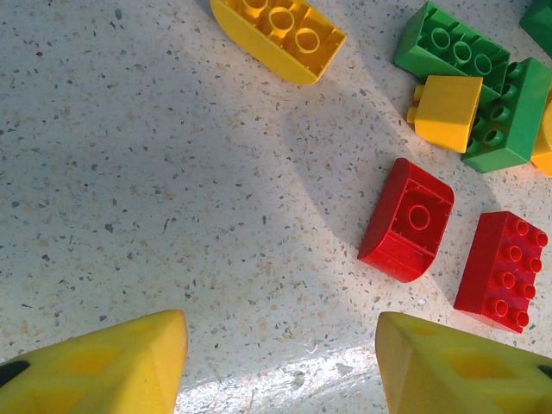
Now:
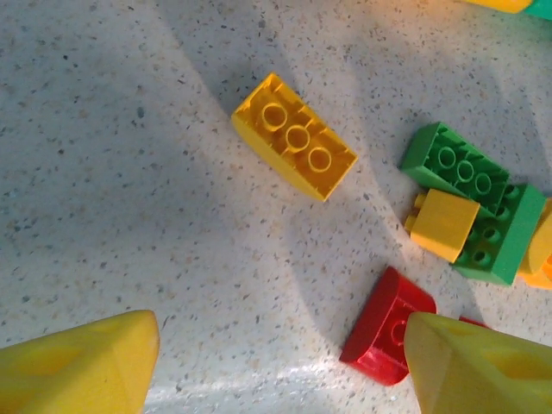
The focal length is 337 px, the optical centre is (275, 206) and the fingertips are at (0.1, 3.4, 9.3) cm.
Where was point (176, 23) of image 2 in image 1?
out of view
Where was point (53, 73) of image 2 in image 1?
out of view
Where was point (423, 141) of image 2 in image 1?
[413, 28]
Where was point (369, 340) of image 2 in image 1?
[385, 228]
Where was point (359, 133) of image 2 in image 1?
[346, 29]
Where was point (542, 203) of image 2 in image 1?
[550, 76]
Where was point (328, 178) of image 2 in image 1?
[318, 57]
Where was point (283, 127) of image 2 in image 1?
[265, 9]
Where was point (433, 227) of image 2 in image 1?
[436, 109]
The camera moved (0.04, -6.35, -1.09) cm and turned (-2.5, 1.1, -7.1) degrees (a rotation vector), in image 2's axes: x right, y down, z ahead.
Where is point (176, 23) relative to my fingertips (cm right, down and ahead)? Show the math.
Match in image 1: out of view, so can't triangulate
Estimated depth ≈ 17.6 cm
Right of the camera ≈ -5.3 cm
Down from the camera ≈ -9.7 cm
From the fingertips = (right, down, depth) − fingertips = (-5.3, -9.7, 17.6) − (0.1, 3.4, 9.3) = (-5.4, -13.1, 8.3) cm
Would the fingertips close on that exact spot? no
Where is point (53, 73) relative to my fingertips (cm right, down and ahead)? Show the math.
Match in image 1: out of view, so can't triangulate
Estimated depth ≈ 15.8 cm
Right of the camera ≈ -10.6 cm
Down from the camera ≈ -6.3 cm
From the fingertips = (right, down, depth) − fingertips = (-10.6, -6.3, 15.8) − (0.1, 3.4, 9.3) = (-10.7, -9.7, 6.5) cm
Would the fingertips close on that exact spot? no
